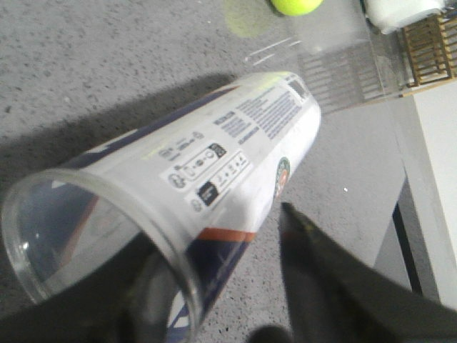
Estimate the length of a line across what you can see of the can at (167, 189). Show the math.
True size ≈ 6.8 cm
Endpoints: (139, 128), (216, 296)
Size in the image = √((216 - 139)² + (296 - 128)²) = 185 px
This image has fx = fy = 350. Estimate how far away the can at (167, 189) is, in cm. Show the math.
Distance from the camera = focal length · true size / size in the image = 350 · 6.8 / 185 = 12.9 cm
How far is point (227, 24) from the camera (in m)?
0.321
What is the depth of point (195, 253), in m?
0.107
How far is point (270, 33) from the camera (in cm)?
39.4
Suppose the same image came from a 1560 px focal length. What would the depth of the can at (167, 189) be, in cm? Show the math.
Distance from the camera = focal length · true size / size in the image = 1560 · 6.8 / 185 = 57.3 cm
